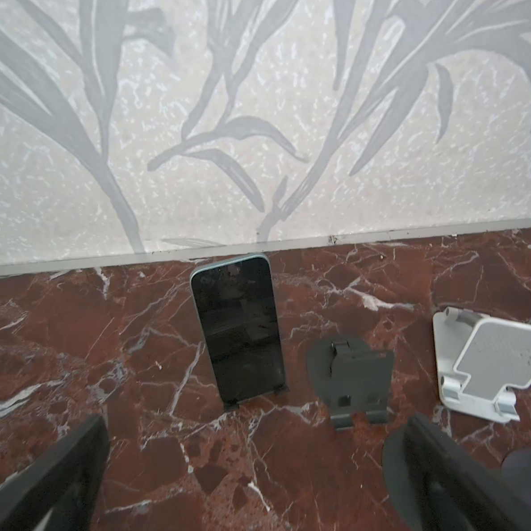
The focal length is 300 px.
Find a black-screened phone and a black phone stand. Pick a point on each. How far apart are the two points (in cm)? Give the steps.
Black-screened phone: pixel (236, 329), depth ~ 27.8 cm
Black phone stand: pixel (279, 389), depth ~ 31.7 cm
Difference in the image plane ~ 8.0 cm
Depth difference = 31.7 - 27.8 = 3.9 cm
Distance = sqrt(difference in the image plane**2 + depth difference**2) = sqrt(8.0**2 + 3.9**2) = 8.9 cm
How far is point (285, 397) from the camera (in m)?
0.331
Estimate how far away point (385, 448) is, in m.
0.296
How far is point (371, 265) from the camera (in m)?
0.437
